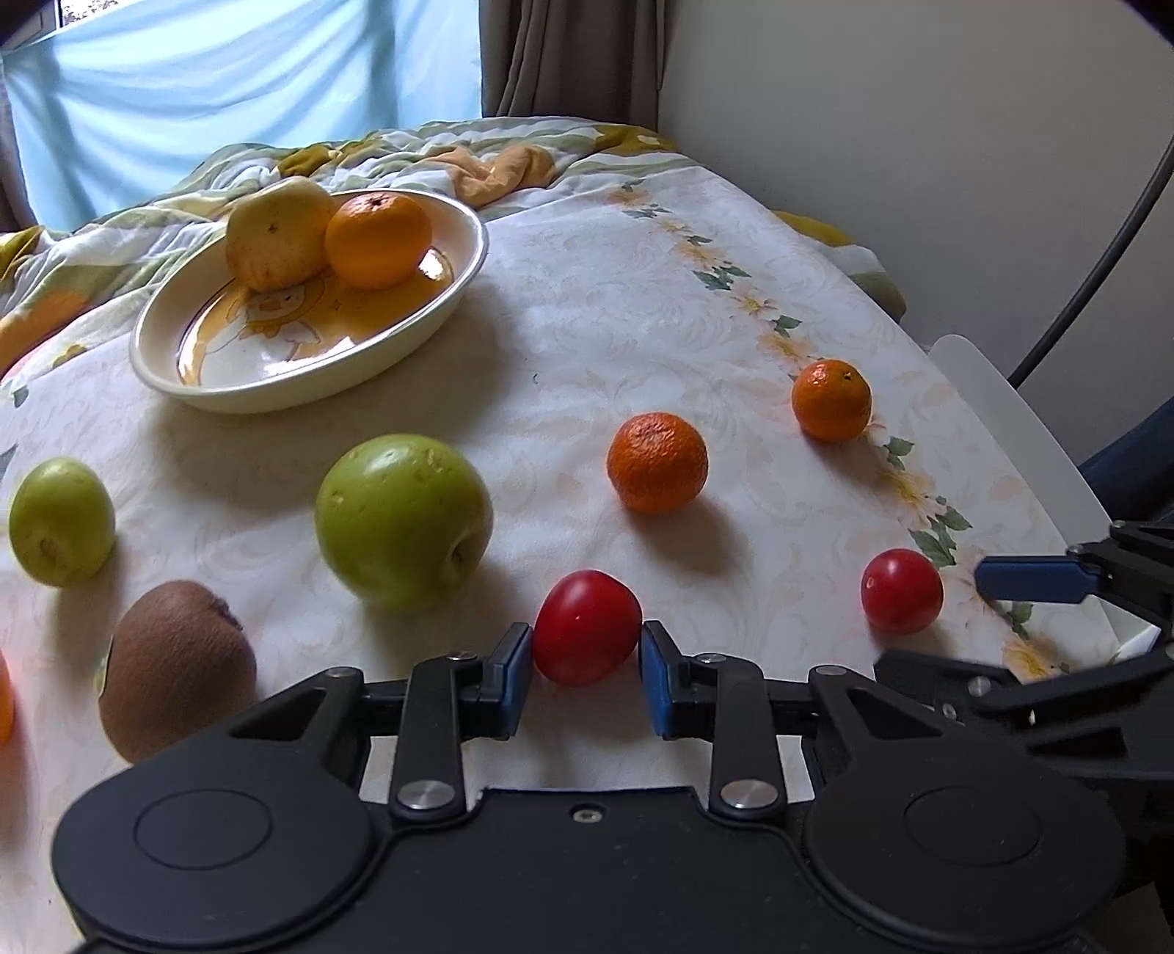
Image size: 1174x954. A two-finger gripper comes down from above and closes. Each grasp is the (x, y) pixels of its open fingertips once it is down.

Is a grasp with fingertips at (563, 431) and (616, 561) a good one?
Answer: No

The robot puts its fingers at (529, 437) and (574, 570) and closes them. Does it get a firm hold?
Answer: No

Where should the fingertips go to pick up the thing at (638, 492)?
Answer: [[579, 459], [729, 500]]

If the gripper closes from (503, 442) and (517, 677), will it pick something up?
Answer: No

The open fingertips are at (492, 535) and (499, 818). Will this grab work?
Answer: No

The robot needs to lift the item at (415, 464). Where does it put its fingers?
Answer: [[304, 584], [519, 504]]

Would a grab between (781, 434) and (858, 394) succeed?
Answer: Yes

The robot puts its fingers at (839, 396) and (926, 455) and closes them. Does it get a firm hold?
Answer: No

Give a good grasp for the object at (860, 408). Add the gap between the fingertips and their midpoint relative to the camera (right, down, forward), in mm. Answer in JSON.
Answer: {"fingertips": [[776, 387], [867, 451]], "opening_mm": 50, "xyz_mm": [102, -41, 223]}

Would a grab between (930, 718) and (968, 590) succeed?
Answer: No

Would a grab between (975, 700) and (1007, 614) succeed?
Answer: No

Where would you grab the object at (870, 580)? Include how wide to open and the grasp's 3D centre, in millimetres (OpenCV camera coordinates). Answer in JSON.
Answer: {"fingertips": [[839, 578], [941, 617]], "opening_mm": 47, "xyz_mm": [110, 31, 175]}

